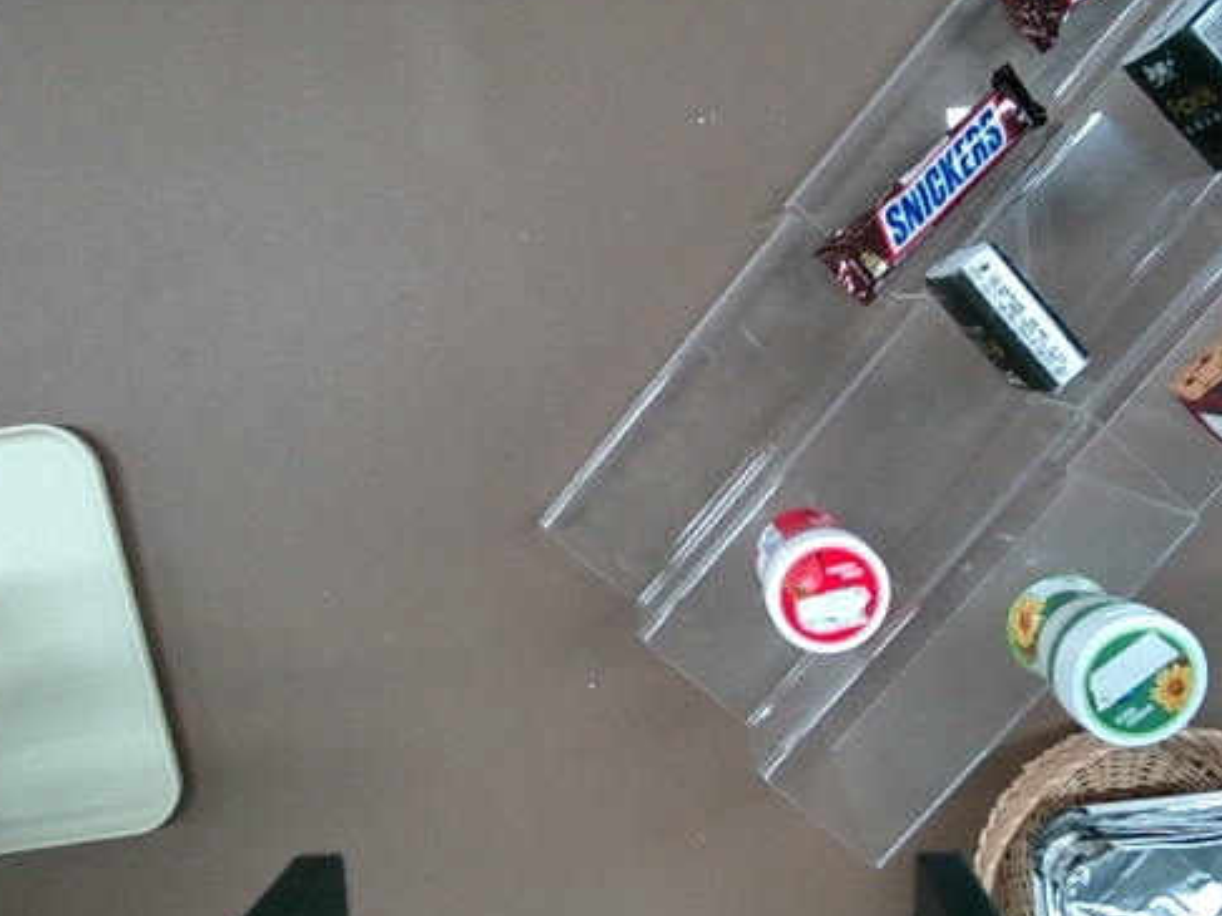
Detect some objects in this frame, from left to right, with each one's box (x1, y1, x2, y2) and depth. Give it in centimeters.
- chocolate bar: [816, 65, 1046, 304]; 51.5 cm
- chocolate bar: [926, 243, 1089, 394]; 42.5 cm

